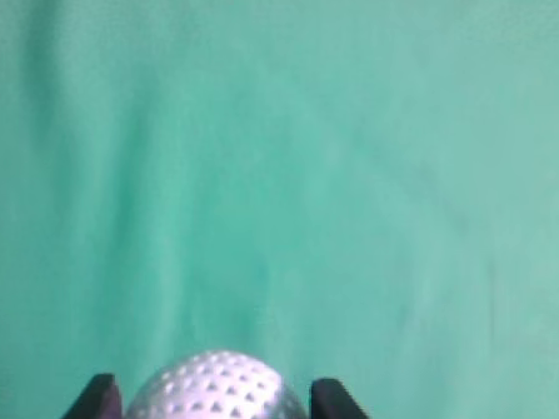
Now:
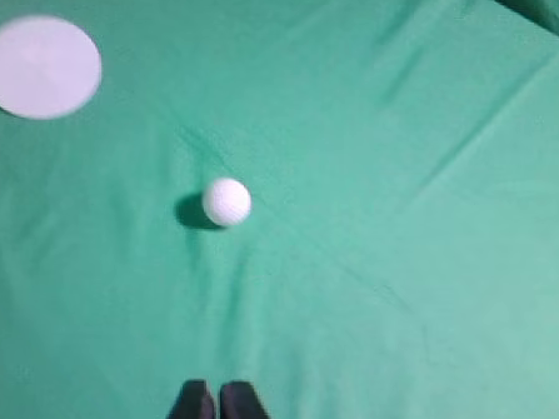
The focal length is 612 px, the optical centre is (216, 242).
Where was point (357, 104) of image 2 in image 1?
out of view
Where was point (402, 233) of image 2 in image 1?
[468, 78]
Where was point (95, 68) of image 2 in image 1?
out of view
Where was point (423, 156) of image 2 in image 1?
out of view
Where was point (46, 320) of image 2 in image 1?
out of view
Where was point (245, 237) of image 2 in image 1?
[162, 90]
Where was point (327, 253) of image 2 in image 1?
[319, 123]
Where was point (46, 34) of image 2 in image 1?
out of view
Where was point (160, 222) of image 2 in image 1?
out of view
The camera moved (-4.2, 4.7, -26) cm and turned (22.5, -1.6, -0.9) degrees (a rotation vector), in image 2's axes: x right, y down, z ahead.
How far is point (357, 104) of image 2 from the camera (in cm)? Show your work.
Match in image 1: out of view, so can't triangulate
Depth ≈ 61.2 cm
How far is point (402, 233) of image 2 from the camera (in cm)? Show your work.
Match in image 1: (468, 78)
Lens distortion: small
Without the rotation = (468, 78) rotated by (-22.5, 1.6, 0.9) degrees = (482, 326)
Disparity in y = 326 - 233 = 93 px
Pixels from centre = 326 - 242 = 84 px
Depth = (focal length * move down - pixels from centre * move ahead) / disparity = (612 * 4.7 - 84 * (-26)) / 93 = (2876.4 - (-2184)) / 93 = 5060.4 / 93 = 54.4 cm
